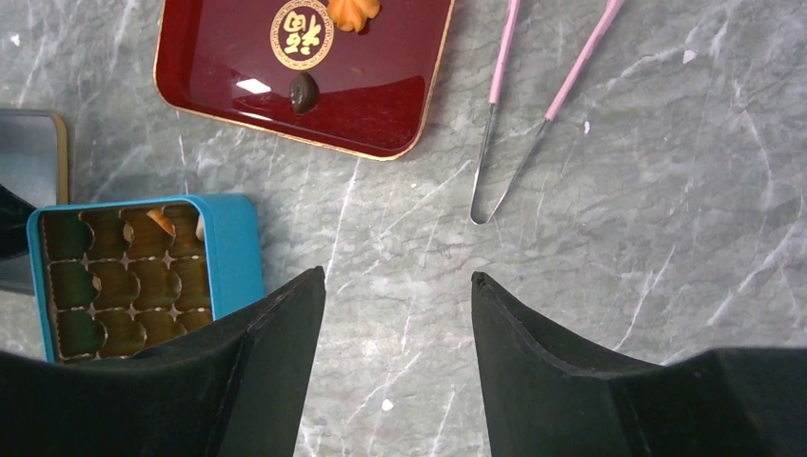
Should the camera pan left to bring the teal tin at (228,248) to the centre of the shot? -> yes
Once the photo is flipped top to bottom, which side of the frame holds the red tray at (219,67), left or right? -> left
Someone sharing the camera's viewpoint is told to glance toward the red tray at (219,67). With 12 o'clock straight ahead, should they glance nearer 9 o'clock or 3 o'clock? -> 9 o'clock
